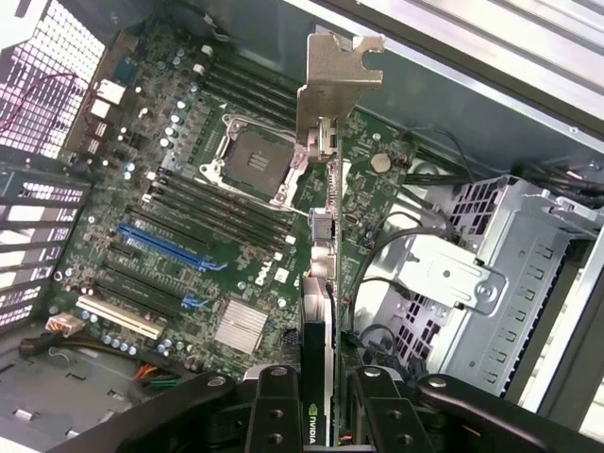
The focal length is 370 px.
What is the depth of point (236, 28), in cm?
32.8
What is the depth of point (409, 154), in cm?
38.1
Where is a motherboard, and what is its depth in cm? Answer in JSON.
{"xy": [183, 264], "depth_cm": 37.7}
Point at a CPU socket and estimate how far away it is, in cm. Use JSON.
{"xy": [259, 164], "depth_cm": 37.4}
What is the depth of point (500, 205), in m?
0.306
